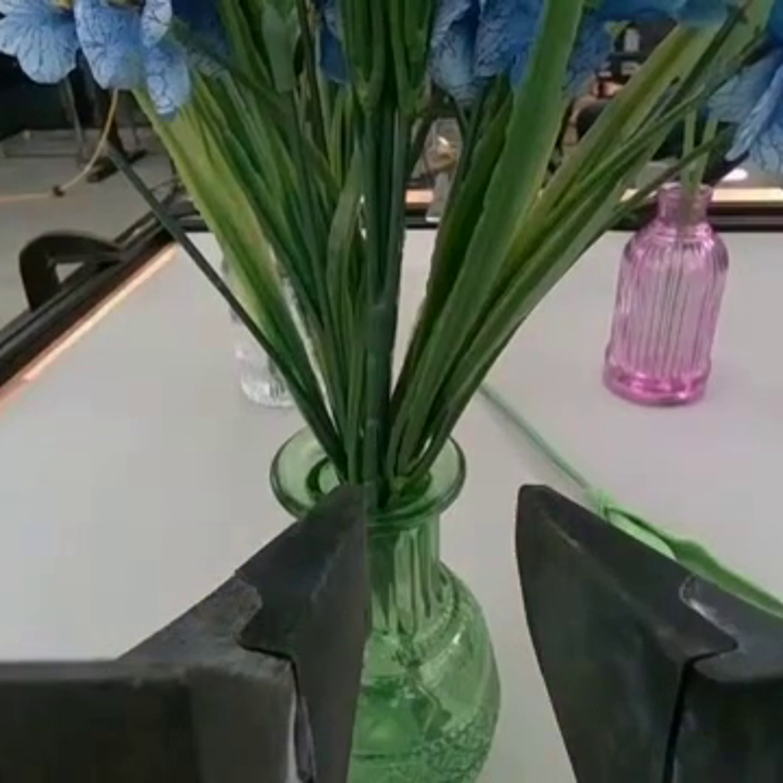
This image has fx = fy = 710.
Input: Can I get the width of the pink vase located at (670, 281)?
1. 58 millimeters 2. 32 millimeters
Output: 1.
Input: How much distance lies between the pink vase located at (670, 281) and the green vase located at (429, 681), point to point?
1. 302 millimeters 2. 624 millimeters
Output: 1.
Input: The pink vase located at (670, 281) — real length?
1. 60 millimeters 2. 87 millimeters 3. 128 millimeters
Output: 3.
Input: Who's closer to the camera, the green vase located at (429, 681) or the pink vase located at (670, 281)?
1. the pink vase 2. the green vase
Output: 2.
